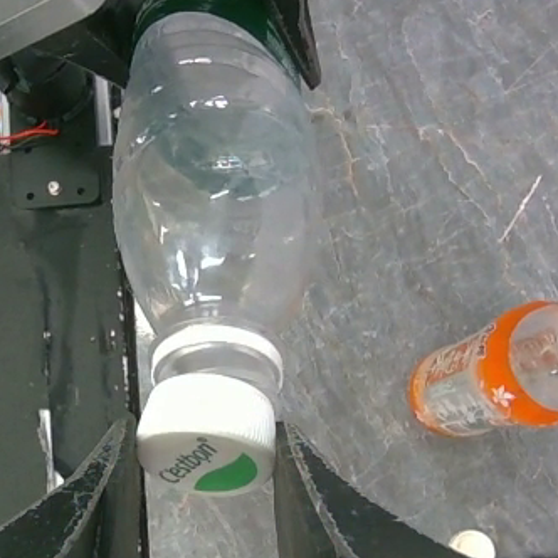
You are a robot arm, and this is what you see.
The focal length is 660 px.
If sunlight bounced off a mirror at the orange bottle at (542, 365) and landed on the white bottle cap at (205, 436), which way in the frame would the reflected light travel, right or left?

left

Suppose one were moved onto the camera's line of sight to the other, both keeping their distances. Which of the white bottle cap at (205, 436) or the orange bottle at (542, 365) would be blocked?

the orange bottle

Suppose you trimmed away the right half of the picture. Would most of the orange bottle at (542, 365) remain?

no

